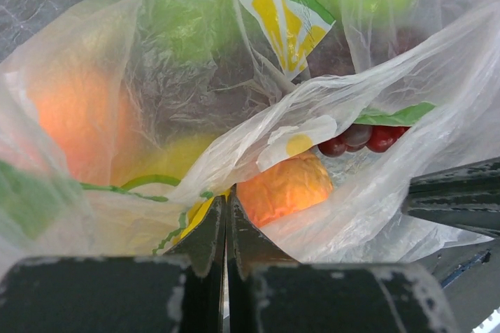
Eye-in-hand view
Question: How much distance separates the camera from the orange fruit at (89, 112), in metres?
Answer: 0.209 metres

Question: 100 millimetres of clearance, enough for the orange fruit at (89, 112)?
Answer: Yes

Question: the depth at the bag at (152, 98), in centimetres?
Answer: 20.9 centimetres

